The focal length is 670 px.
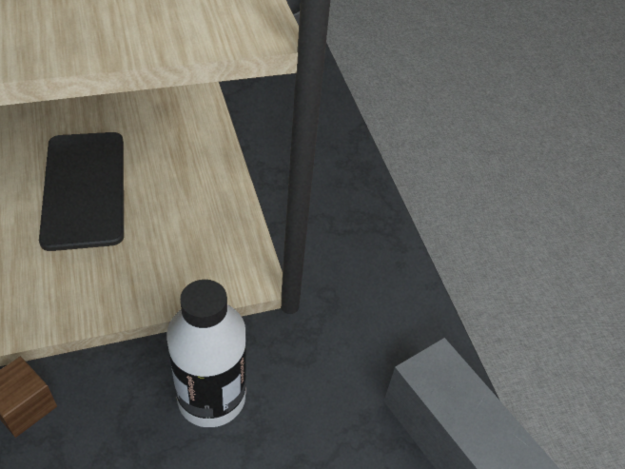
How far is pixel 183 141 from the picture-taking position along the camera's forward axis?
0.71m

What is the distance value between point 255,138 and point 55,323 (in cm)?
29.7

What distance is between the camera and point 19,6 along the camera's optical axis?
0.41m

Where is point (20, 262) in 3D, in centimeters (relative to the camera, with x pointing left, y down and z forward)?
(25.4, 2.4, 59.5)

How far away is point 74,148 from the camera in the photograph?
2.233 ft

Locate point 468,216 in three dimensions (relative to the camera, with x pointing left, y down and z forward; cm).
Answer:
(-44.5, -5.2, 191.2)

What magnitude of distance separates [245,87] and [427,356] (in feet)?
1.40

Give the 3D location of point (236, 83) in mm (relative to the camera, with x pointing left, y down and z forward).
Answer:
(90, -180, 806)

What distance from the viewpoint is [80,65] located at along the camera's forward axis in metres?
0.38

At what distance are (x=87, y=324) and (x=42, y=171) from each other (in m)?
0.19

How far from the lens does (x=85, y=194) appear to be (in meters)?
0.64

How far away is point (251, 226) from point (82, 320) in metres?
0.17

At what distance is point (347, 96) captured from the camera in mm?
806

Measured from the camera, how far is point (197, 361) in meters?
0.45

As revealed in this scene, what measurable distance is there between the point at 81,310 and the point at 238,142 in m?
0.25

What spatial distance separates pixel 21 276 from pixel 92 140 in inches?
6.69

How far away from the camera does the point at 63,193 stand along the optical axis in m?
0.64

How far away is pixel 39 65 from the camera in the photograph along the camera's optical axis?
14.70 inches
